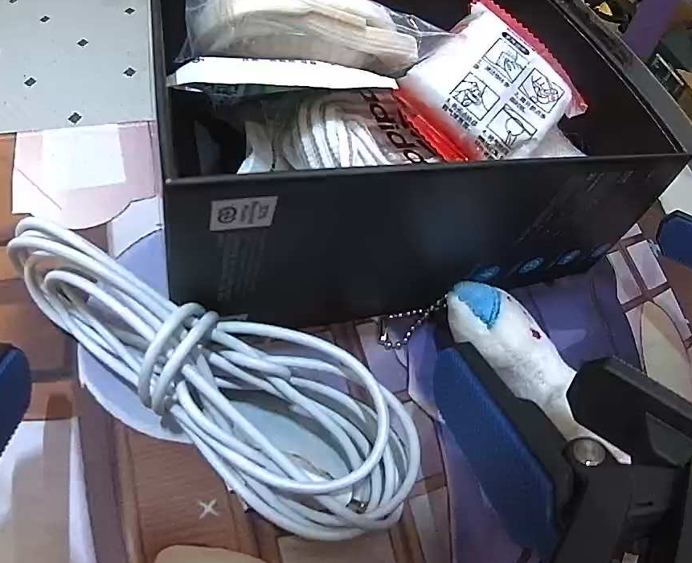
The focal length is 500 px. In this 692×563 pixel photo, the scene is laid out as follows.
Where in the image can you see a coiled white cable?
[229, 395]

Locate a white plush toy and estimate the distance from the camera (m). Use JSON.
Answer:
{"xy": [510, 347], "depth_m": 0.139}

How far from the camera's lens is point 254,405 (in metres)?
0.138

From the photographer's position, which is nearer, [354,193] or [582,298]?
[354,193]

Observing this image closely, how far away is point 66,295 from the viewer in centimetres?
11.6

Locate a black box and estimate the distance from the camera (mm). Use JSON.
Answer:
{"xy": [398, 234], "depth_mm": 117}

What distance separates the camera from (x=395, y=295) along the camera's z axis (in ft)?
0.491

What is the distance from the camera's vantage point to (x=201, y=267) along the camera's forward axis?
4.13 inches

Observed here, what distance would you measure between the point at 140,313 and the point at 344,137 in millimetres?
80

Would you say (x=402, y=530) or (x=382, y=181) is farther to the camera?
(x=402, y=530)

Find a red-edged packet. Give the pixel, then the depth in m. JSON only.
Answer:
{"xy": [494, 89], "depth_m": 0.156}

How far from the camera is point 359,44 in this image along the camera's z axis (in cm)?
14.5

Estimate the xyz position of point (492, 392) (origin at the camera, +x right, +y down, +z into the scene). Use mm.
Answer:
(32, 24, 101)

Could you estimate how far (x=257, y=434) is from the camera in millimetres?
110

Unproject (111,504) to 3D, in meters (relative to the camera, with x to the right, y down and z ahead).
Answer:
(-0.058, 0.063, 0.112)

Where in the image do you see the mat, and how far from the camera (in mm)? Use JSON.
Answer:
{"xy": [92, 475], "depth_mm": 114}

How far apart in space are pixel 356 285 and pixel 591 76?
0.448 feet

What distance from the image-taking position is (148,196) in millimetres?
162

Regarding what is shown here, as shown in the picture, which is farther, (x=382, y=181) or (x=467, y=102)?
(x=467, y=102)

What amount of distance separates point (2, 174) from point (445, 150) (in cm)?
16.3

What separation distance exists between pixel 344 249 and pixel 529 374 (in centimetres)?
7.1

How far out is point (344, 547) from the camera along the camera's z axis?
0.126 meters
